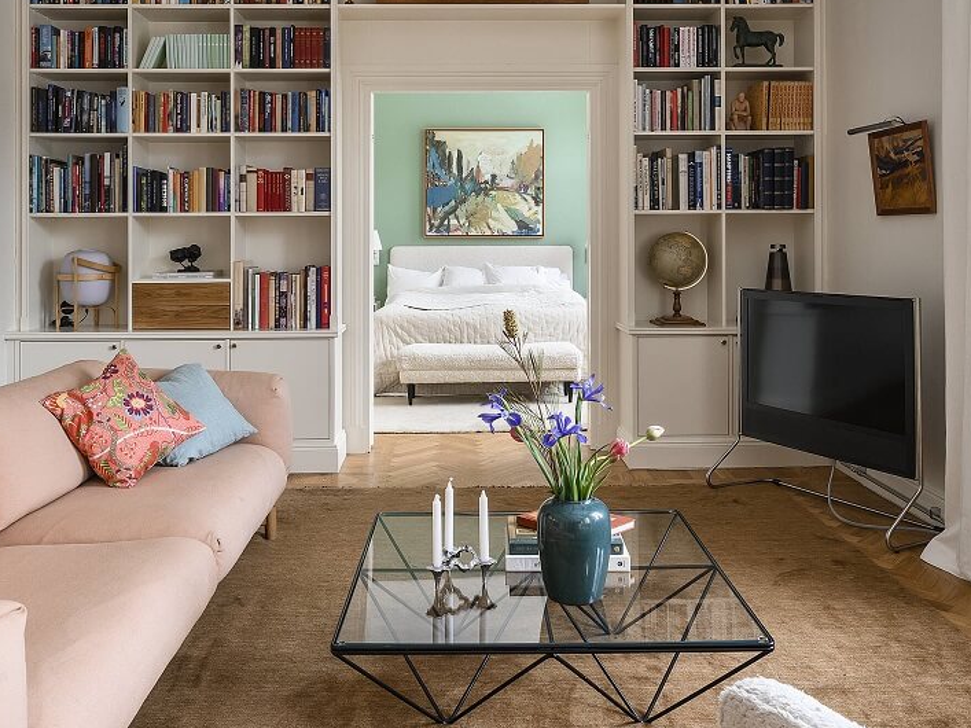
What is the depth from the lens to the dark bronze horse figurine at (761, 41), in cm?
476.2
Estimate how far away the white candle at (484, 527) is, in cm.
234.0
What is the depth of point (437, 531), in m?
2.340
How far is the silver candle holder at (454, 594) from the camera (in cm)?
229.1
